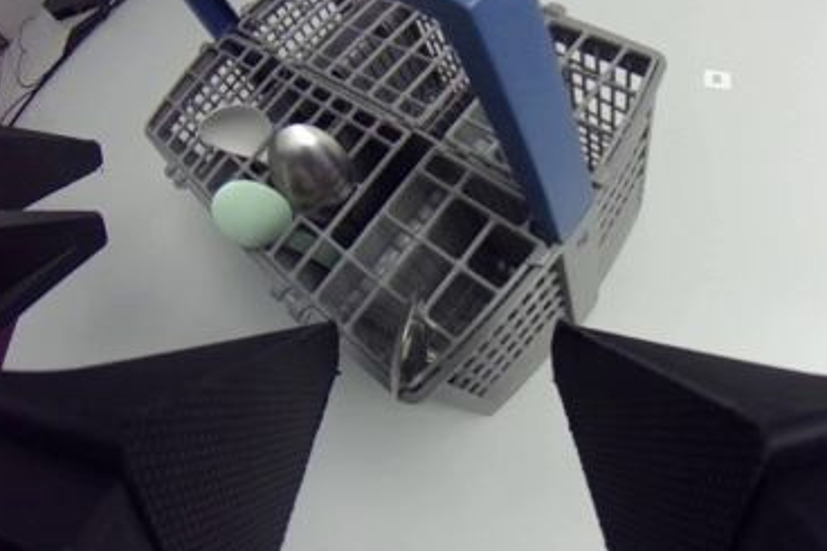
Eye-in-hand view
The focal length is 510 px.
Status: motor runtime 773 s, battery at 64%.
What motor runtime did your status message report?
773 s.
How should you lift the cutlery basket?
Grip its handle firmly and keep it level.
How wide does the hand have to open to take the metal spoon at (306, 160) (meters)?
A grasp on the metal spoon at (306, 160) requires a jaw opening of about 0.033 metres.
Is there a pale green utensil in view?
Yes, there is.
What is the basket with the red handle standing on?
The basket's handle is actually blue, and it is on a pale, whitish surface.
